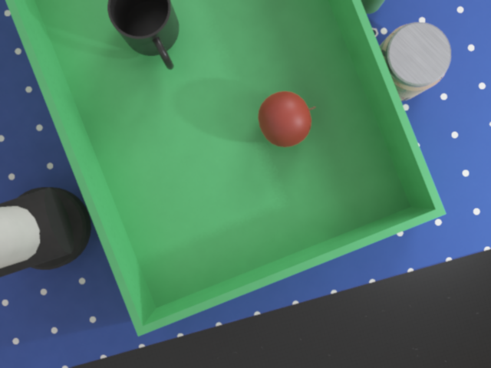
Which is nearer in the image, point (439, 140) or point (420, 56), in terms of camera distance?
point (420, 56)

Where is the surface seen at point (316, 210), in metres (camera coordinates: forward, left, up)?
(0.889, -0.099, -0.037)

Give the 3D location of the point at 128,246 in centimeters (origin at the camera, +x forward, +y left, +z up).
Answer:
(86.8, 15.9, -8.5)

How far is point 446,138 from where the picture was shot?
2.932ft

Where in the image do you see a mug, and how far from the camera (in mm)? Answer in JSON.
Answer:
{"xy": [144, 24], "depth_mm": 888}

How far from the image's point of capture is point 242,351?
5.158 feet

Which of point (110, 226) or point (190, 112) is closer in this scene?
point (110, 226)

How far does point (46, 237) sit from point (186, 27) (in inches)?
13.82

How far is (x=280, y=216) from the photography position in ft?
2.918

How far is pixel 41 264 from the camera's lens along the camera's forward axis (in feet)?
2.810

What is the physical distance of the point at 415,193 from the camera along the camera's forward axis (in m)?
0.837

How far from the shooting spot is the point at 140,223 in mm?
889

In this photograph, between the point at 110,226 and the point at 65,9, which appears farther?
the point at 65,9

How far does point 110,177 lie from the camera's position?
89.0 centimetres

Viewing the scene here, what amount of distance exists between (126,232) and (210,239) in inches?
4.63

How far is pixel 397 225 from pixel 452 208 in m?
0.161

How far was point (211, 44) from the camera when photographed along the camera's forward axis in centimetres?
89.2

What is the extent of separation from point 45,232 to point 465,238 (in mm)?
559
